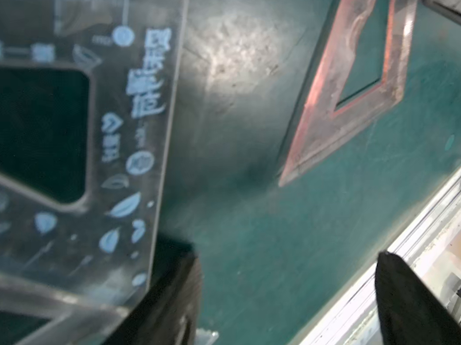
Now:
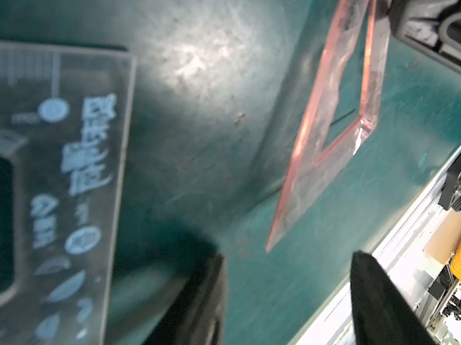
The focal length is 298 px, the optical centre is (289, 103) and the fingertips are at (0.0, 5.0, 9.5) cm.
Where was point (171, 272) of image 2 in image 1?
[210, 211]
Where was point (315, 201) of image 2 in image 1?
[331, 156]
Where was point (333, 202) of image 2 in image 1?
[357, 172]
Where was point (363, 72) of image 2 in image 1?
[386, 37]
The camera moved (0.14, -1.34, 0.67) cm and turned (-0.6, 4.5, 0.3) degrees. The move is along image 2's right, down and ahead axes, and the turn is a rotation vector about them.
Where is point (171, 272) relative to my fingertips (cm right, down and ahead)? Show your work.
In image 1: (210, 211)
Lens distortion: small
With the camera's turn undone = (210, 211) rotated by (0.6, -4.5, -0.3) degrees = (185, 211)
Disparity in y = 211 - 272 = -61 px
Pixels from centre = 211 - 103 = 108 px
Depth = (focal length * move down - pixels from centre * move ahead) / disparity = (298 * (-1.34) - 108 * 0.67) / (-61) = (-399.32 - 72.36) / (-61) = -471.68 / (-61) = 7.7 cm
Right of the camera ~ -3.1 cm
Down from the camera ~ 4.1 cm
From the fingertips = (right, down, depth) - fingertips = (-3.1, 4.1, 7.7) - (0.0, 5.0, 9.5) = (-3.1, -0.9, -1.8) cm
Between the fingers? maybe
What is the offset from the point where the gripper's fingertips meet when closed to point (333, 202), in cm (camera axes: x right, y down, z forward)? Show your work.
In image 1: (357, 172)
Lens distortion: small
With the camera's turn undone = (357, 172) rotated by (0.6, -4.5, -0.3) degrees = (333, 167)
Disparity in y = 167 - 202 = -35 px
Pixels from centre = 167 - 103 = 64 px
Depth = (focal length * move down - pixels from centre * move ahead) / disparity = (298 * (-1.34) - 64 * 0.67) / (-35) = (-399.32 - 42.88) / (-35) = -442.2 / (-35) = 12.6 cm
Right of the camera ~ 1.9 cm
Down from the camera ~ 3.9 cm
From the fingertips = (right, down, depth) - fingertips = (1.9, 3.9, 12.6) - (0.0, 5.0, 9.5) = (1.9, -1.1, 3.1) cm
Between the fingers? no
